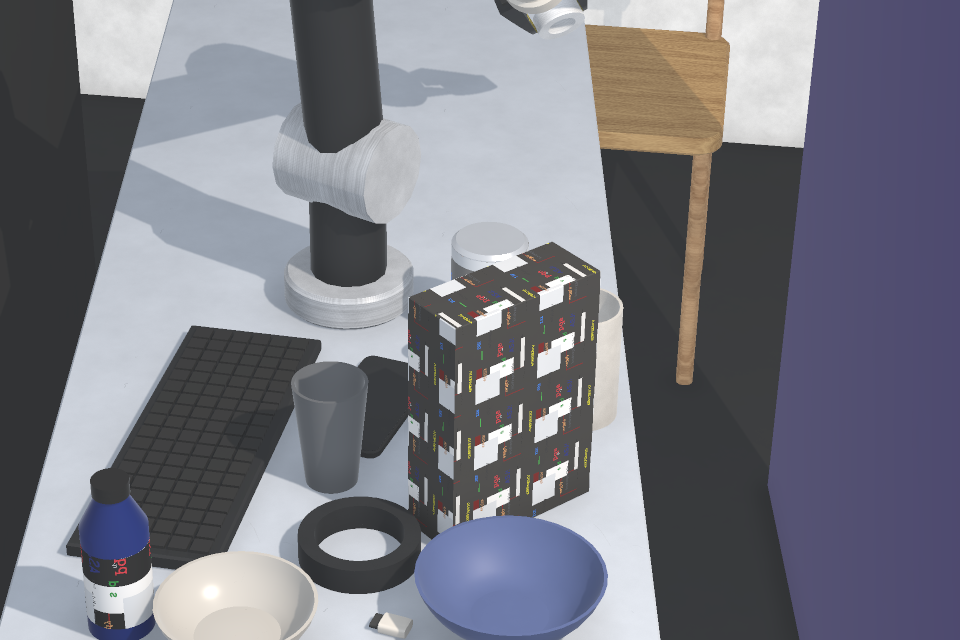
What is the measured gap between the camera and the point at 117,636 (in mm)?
1732

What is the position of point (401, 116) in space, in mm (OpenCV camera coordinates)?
(-92, -238, 2551)

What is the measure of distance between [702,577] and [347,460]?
4.629ft

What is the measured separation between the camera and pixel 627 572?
5.990 feet

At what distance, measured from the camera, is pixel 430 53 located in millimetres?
2703

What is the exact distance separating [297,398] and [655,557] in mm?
1474

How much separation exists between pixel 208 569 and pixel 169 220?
0.64 m

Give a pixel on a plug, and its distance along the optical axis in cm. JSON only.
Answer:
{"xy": [392, 624], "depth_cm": 174.8}

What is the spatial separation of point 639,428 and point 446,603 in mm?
1796

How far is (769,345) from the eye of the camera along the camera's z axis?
3763 mm

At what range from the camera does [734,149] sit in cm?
439.6

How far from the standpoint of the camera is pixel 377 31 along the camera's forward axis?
9.044 ft

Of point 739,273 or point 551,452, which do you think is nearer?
point 551,452

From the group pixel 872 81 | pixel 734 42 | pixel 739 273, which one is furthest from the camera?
pixel 734 42

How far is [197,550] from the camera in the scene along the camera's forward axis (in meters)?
1.81

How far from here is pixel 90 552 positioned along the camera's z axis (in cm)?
169.4

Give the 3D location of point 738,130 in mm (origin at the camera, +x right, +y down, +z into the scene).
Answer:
(522, -383, 4407)

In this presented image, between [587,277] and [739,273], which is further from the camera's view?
[739,273]
